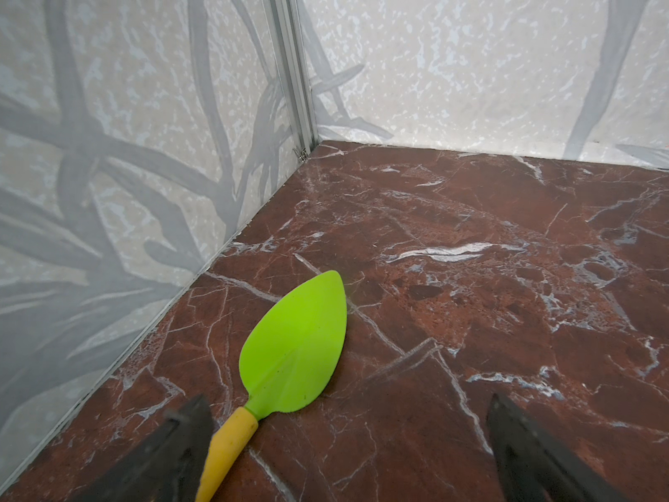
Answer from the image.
Prompt: With respect to the gripper, is the green-bladed trowel located at (297,343) located on the left or on the right? (Use "None" if it's out of view.)
Response: left

